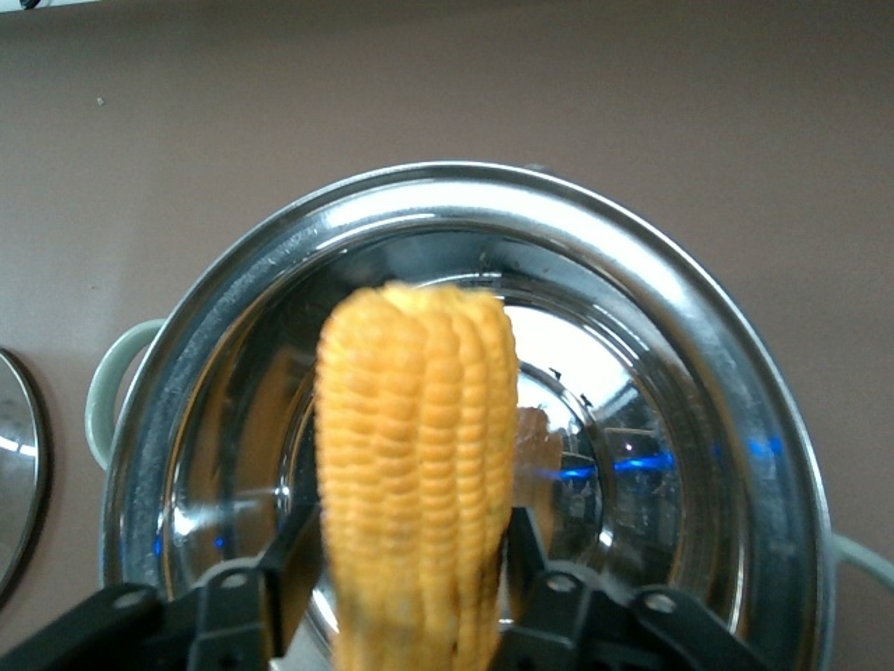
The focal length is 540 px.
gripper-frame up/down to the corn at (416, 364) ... 5.7 centimeters up
